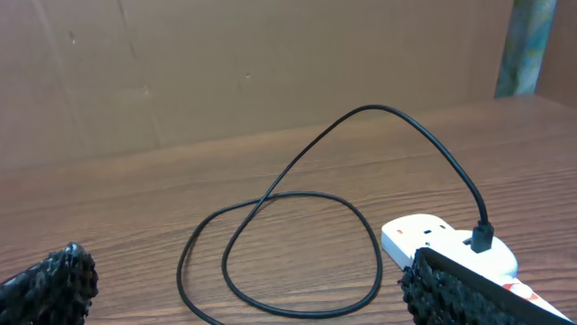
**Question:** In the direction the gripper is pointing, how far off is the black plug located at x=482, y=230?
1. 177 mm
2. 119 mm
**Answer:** 2.

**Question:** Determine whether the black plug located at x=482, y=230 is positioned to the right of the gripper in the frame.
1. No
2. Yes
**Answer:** 2.

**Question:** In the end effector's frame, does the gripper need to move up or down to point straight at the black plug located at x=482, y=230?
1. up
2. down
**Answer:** 2.

